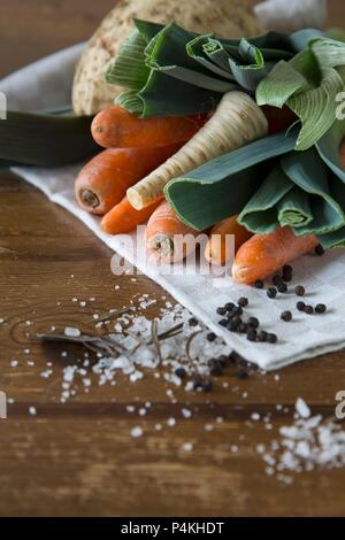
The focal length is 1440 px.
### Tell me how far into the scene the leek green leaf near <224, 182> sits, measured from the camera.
97.6 centimeters

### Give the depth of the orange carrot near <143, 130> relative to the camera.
102.7 centimeters

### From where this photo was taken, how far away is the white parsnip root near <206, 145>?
100.5 centimeters

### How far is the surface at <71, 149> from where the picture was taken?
112.5 centimeters

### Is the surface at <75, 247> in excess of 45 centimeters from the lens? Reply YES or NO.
YES

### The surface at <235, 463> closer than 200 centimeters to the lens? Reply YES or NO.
YES

